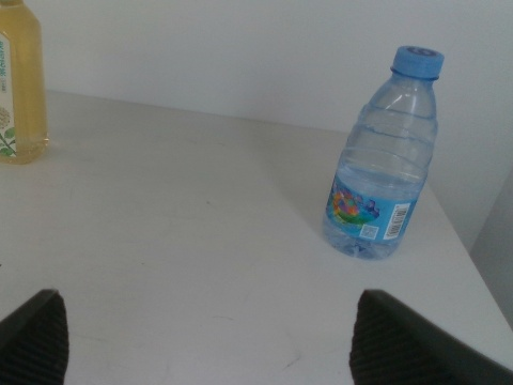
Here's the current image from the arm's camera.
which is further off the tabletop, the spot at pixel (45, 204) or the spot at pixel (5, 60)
The spot at pixel (5, 60).
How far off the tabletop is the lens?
Roughly 24.4 centimeters.
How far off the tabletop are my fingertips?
Roughly 15.6 centimeters.
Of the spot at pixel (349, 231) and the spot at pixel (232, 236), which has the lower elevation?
The spot at pixel (232, 236).
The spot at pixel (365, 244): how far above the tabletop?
Roughly 2.1 centimeters.
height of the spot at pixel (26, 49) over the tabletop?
Roughly 11.5 centimeters.
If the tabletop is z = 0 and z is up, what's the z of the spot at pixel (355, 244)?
Roughly 1.8 centimeters.
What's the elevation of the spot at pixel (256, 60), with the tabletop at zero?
Roughly 7.9 centimeters.
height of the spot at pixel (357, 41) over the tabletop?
Roughly 11.8 centimeters.
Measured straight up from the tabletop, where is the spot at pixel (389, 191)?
Roughly 7.2 centimeters.
